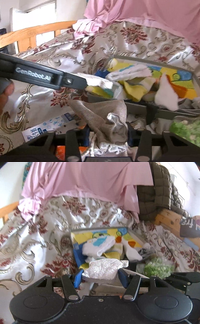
Prompt: 0.3 m — is the printed packet at x=45, y=127 closer than that to the camera?
Response: Yes

Prompt: How far is the bunched beige cloth at x=100, y=115 from where the picture was taken? Tell me briefly.
Response: About 0.13 m.

Prompt: Depth reading at point x=84, y=68? Tell me briefly.
Response: The depth is 0.45 m.

Prompt: I need to know which of point x=13, y=76 and point x=192, y=100 is farther from the camera. Tell me briefly.
Response: I'd go with point x=192, y=100.

Prompt: Need the farther of point x=39, y=19 and point x=168, y=125 from the camera. Tell me briefly.
Response: Point x=39, y=19 is the more distant one.

Prompt: How much distance lies between point x=39, y=19 and the printed packet at x=45, y=127, point to point? Tell me briefly.
Response: About 1.91 m, straight-line.

Prompt: Depth to point x=59, y=113, please. Tell me briefly.
Response: The depth is 0.27 m.

Prompt: Does point x=69, y=85 fall at a range of less than 0.2 m from the camera?
Response: Yes

